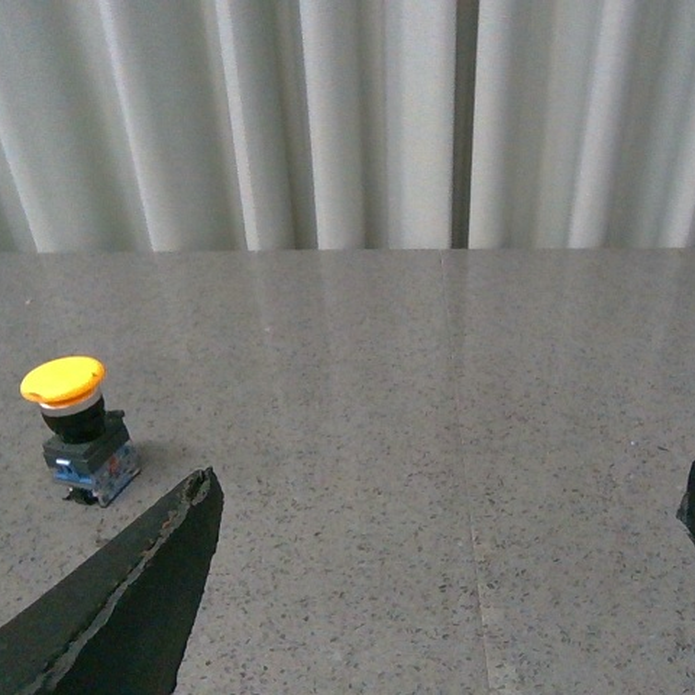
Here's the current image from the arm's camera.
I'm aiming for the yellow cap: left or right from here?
left
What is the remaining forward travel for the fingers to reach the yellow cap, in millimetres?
165 mm
